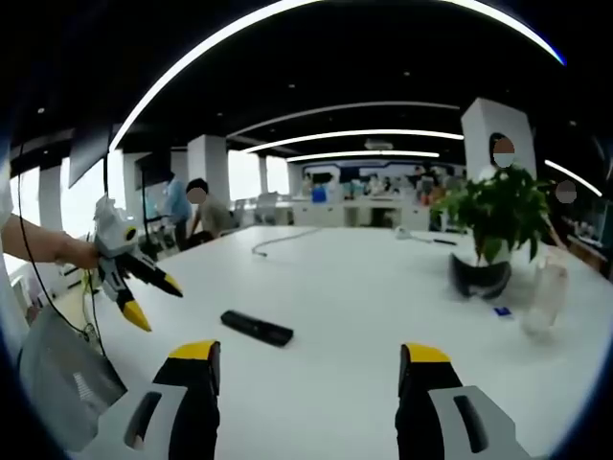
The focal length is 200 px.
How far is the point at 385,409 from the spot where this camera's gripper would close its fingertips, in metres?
0.16

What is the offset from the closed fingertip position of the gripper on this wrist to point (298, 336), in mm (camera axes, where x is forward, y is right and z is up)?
(191, -26, -99)

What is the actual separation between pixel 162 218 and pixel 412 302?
86.45 inches

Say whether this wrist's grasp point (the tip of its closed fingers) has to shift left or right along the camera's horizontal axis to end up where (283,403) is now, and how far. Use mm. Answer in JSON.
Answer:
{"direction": "left", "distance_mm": 39}

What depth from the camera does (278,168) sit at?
451.8 centimetres

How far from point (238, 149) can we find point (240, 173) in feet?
1.97

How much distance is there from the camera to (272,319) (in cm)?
37.0

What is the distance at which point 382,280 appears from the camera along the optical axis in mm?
497

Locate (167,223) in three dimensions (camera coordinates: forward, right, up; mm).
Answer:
(1817, -1520, 237)

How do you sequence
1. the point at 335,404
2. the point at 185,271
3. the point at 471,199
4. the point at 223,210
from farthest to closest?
the point at 223,210 → the point at 185,271 → the point at 471,199 → the point at 335,404

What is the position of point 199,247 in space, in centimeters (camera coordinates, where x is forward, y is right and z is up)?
(91.5, -53.7, -1.1)

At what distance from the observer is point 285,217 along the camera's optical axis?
9.587ft

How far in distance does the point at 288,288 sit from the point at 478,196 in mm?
548

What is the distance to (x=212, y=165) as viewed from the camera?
3179 mm

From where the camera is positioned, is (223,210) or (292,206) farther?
(292,206)

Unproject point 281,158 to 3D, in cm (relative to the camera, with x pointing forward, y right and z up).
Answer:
(456.1, -62.9, 210.3)

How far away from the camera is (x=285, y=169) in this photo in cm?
459.9

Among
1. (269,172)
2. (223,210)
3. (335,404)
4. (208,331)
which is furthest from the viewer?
(269,172)

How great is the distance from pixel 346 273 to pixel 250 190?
4297 millimetres

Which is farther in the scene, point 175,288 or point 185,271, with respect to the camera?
point 185,271

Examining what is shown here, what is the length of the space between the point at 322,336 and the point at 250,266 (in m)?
0.40

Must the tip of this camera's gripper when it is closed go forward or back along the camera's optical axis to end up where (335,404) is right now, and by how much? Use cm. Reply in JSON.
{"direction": "forward", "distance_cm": 5.8}

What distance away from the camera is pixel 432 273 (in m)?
0.50

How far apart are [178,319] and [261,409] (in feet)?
0.93

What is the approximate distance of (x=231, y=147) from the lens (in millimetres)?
3867

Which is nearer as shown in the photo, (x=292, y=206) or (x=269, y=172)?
(x=292, y=206)

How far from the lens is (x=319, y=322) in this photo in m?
0.35
